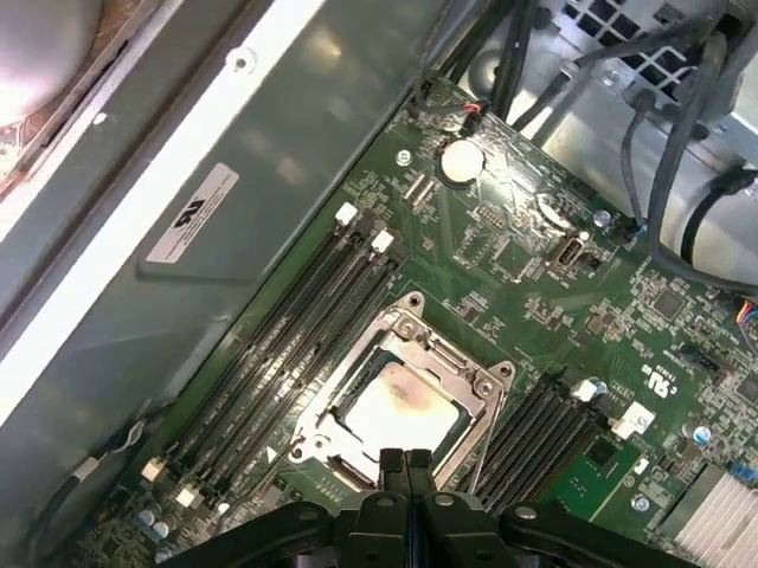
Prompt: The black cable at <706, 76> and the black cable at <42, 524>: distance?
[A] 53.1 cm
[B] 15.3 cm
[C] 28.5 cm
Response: [C] 28.5 cm

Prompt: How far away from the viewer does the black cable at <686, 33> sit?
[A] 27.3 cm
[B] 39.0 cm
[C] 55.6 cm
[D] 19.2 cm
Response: [D] 19.2 cm

